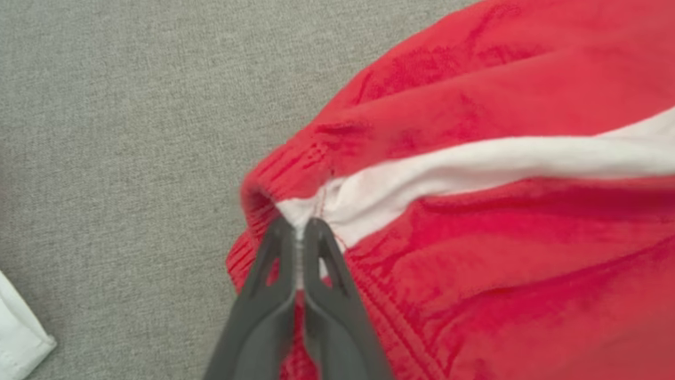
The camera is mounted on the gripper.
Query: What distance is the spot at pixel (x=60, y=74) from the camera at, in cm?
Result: 21.7 centimetres
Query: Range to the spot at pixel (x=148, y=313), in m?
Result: 0.167 metres
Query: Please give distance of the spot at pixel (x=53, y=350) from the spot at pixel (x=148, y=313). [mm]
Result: 41 millimetres
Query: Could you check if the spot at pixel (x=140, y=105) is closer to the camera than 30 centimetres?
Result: Yes
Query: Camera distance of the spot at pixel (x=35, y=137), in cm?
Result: 20.0 centimetres
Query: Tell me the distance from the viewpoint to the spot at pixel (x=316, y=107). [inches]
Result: 8.3 inches
